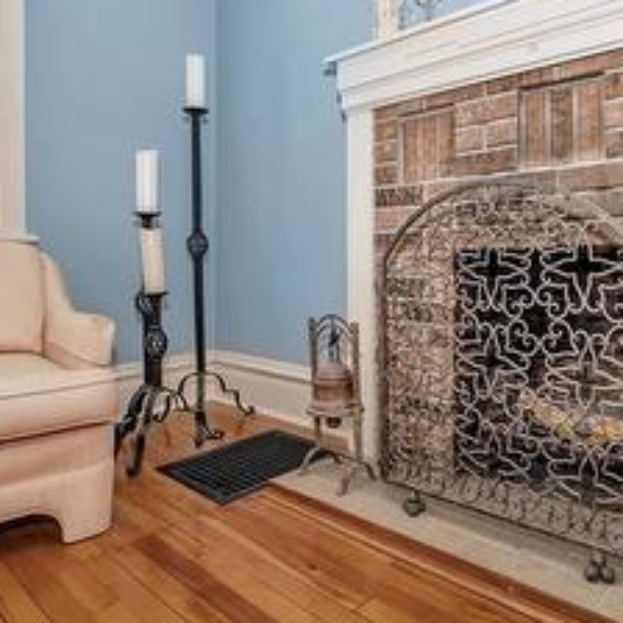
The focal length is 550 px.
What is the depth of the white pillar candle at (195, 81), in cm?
214.5
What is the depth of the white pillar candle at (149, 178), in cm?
199.8
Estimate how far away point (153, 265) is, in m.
2.049
